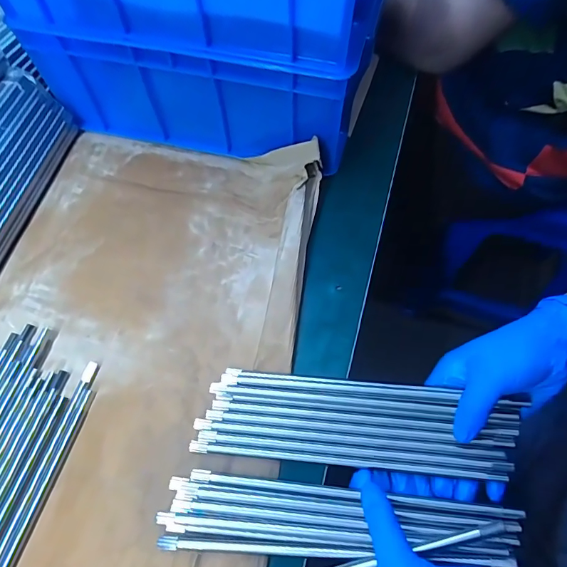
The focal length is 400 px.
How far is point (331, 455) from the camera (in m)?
0.30
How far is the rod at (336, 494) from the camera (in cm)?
28.6
